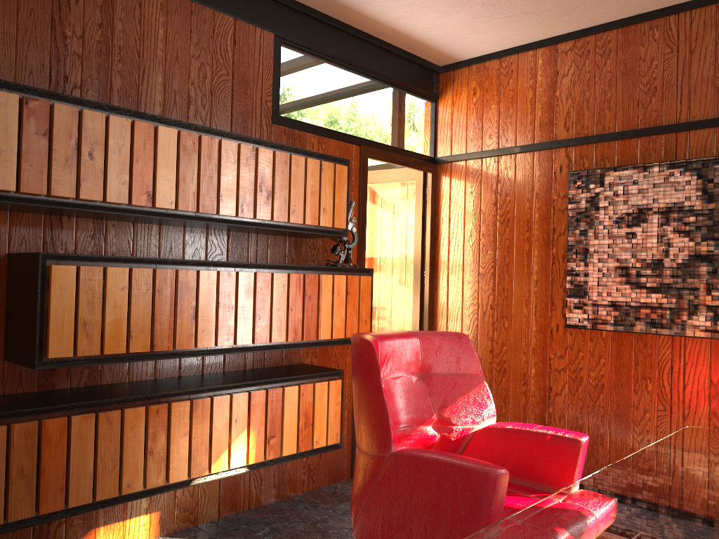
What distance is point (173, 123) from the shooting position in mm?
2420

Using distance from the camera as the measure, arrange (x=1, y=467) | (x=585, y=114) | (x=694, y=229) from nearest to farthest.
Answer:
(x=1, y=467), (x=694, y=229), (x=585, y=114)

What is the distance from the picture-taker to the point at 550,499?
147 centimetres

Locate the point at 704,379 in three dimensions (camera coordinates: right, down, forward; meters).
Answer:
(1.67, 0.53, 3.02)

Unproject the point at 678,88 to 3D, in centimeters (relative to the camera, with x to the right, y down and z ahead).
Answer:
(161, -91, 314)

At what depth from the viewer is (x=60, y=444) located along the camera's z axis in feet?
6.87

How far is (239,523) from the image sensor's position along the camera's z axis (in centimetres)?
287

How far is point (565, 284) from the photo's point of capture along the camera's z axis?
138 inches

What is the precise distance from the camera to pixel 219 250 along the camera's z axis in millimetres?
2920

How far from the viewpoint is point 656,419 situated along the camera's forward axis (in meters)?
3.16

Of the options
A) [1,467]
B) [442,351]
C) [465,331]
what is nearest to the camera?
[1,467]

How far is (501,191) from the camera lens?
381 cm

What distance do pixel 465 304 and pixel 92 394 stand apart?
7.75 ft

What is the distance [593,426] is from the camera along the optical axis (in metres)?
3.38

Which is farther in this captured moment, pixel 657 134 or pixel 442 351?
pixel 657 134

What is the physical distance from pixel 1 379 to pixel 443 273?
2635 millimetres

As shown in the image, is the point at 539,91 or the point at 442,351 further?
the point at 539,91

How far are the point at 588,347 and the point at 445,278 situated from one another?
1.03 meters

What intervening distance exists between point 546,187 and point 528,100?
1.81 feet

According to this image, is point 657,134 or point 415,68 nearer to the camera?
point 657,134

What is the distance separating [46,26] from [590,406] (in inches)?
123

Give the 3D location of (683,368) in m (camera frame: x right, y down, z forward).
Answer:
(1.61, 0.49, 3.09)

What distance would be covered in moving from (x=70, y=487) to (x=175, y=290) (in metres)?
0.78
